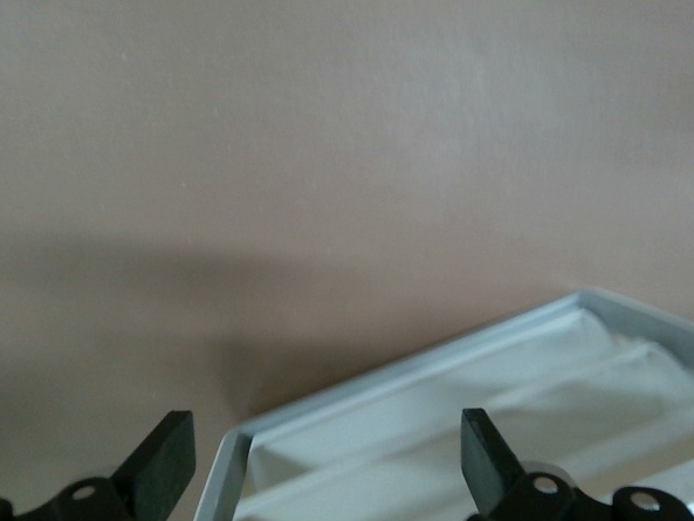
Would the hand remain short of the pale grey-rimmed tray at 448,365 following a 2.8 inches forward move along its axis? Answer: Yes.
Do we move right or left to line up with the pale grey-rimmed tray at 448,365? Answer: Looks like right.
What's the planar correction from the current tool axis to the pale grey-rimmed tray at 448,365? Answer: It's 2.9 inches right and 1.3 inches down in the gripper's frame.
